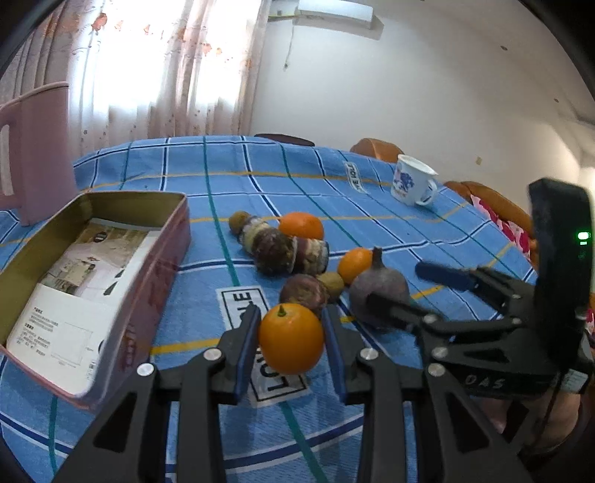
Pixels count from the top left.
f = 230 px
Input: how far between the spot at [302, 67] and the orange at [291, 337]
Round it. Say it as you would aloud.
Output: Two hundred seventy-four centimetres
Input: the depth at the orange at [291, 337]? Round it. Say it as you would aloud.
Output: Ten centimetres
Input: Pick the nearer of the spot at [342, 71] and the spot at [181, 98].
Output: The spot at [181, 98]
